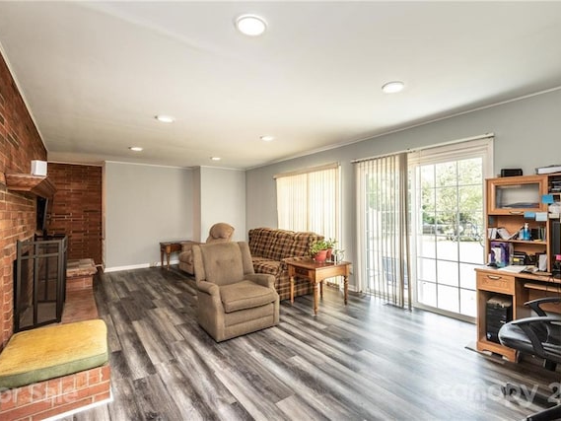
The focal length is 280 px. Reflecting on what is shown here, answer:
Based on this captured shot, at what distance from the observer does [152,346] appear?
285 centimetres

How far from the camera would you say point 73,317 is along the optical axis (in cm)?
308

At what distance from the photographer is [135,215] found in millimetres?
6553

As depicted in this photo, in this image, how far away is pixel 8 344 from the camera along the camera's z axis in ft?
6.95

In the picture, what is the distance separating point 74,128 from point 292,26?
3.55 meters

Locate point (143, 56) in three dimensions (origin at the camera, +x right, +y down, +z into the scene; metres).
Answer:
(-0.98, -1.10, 2.06)

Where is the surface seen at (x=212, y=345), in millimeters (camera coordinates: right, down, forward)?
(-674, 1358, 2848)

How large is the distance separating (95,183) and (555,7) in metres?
8.01

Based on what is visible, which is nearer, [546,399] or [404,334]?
[546,399]

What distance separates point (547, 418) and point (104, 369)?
294cm

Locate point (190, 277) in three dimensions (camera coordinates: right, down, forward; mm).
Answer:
(-1779, 1344, 5703)

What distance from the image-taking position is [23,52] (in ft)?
6.67

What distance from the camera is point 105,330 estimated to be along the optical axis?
2.37 m

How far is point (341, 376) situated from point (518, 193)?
97.3 inches

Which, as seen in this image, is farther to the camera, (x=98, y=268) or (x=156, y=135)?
(x=98, y=268)

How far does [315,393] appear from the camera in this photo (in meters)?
2.04

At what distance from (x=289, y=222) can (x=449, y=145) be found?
10.9ft

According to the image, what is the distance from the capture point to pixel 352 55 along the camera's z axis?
2.01 meters

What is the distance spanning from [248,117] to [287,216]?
9.44 feet

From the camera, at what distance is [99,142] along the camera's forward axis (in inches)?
181

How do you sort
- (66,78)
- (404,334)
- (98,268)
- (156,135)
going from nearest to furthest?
(66,78), (404,334), (156,135), (98,268)

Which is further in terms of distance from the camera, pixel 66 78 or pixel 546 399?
pixel 66 78

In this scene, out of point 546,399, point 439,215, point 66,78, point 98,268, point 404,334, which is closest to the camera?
point 546,399
